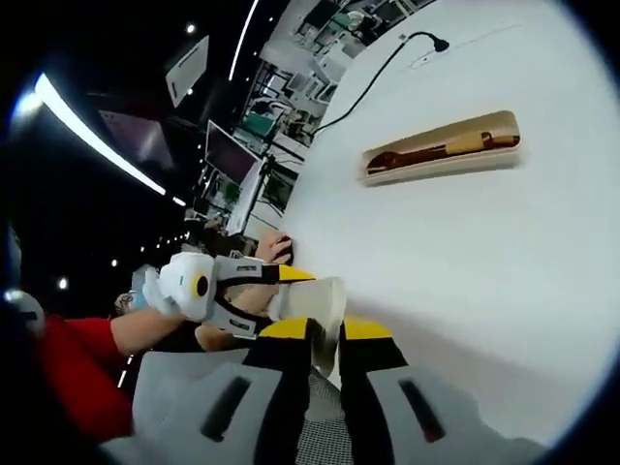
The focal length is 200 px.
What's the range from the camera to the surface at [352, 87]? In centimetres, please. A rough figure will do.
60cm
Measure the lid at [312, 298] to the surface at [462, 310], straight line. In centimetres, please. A rough figure will do.
12cm
If I'm looking through this camera, how far away is the lid at [312, 298]? In centimetres, please. A rough figure will do.
14cm
